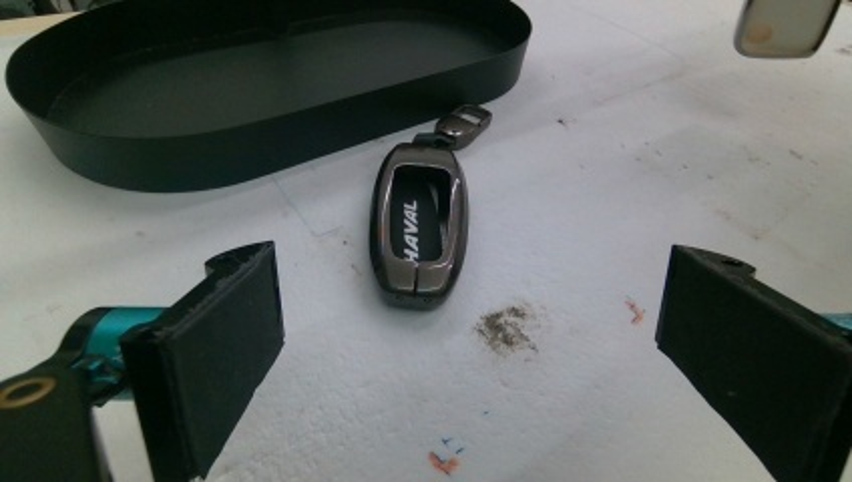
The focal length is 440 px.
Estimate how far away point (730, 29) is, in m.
0.407
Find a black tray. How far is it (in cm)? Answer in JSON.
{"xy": [187, 95], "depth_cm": 25.3}
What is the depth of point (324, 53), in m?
0.300
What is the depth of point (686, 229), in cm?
21.3
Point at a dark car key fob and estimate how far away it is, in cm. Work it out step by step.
Position in the image: (418, 213)
Edge pixels: (375, 194), (466, 211)
Size in pixels = sqrt((466 - 375)**2 + (211 - 194)**2) = 93 px
Actual size ~ 4.0 cm
Depth = focal length * actual size / size in pixels = 440 * 4.0 / 93 = 18.9 cm
